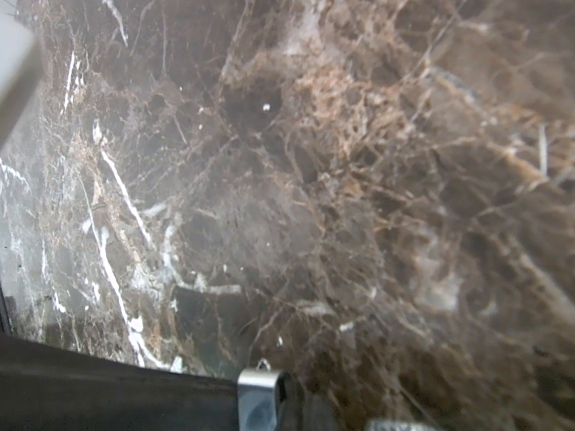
Question: When you look at this picture and think about how far things are from the camera, which would you say is nearer, pixel 128,231 or pixel 463,74?
A) pixel 463,74
B) pixel 128,231
Answer: A

Question: Give me the range from the camera to pixel 161,1.
A) 27.1cm
B) 11.0cm
C) 17.2cm
Answer: C

Question: I want to know how far pixel 253,357 is from pixel 426,248.
A) 1.7cm
B) 7.0cm
C) 3.4cm
D) 0.8cm
Answer: B

Question: Pixel 253,357 and pixel 470,422: which of them is farther from the lens?
A) pixel 470,422
B) pixel 253,357
Answer: B

